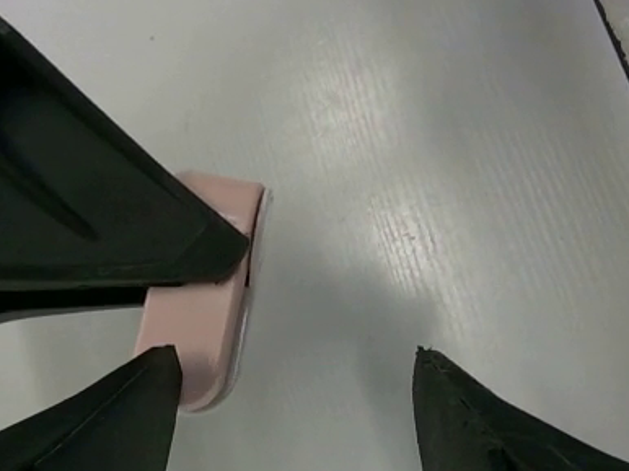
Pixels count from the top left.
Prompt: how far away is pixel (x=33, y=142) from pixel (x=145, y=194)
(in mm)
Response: 29 mm

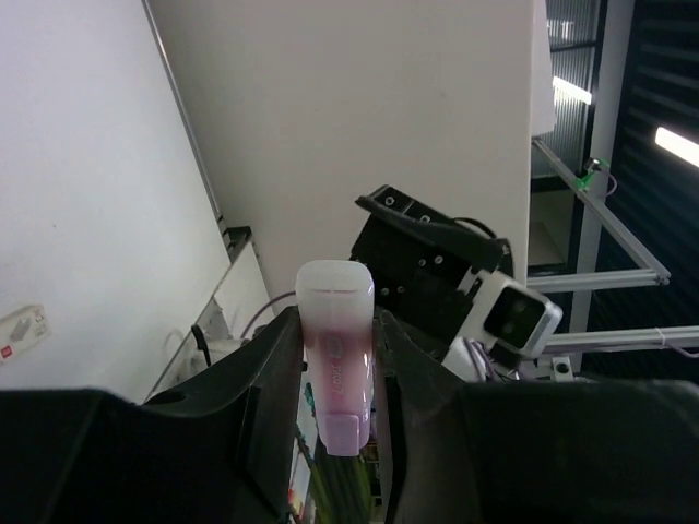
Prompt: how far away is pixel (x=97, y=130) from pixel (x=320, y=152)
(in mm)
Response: 382 mm

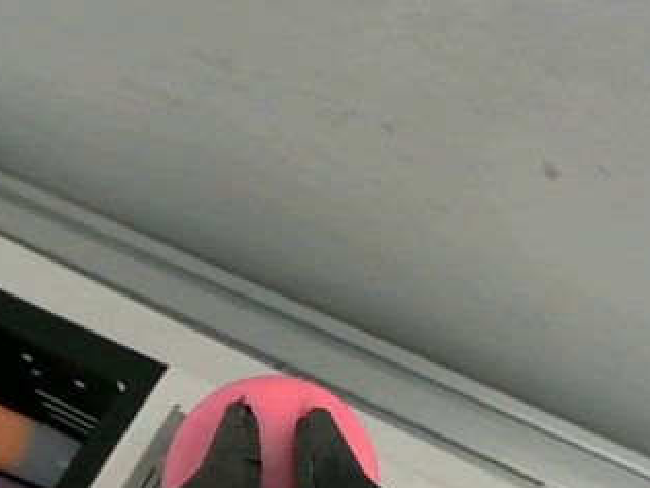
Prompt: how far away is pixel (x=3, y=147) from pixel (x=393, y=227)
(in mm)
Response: 304 mm

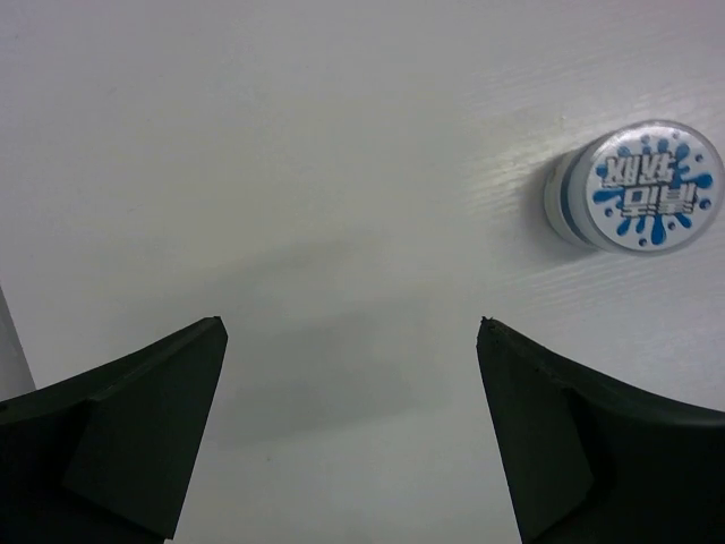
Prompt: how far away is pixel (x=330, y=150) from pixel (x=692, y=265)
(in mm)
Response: 239 mm

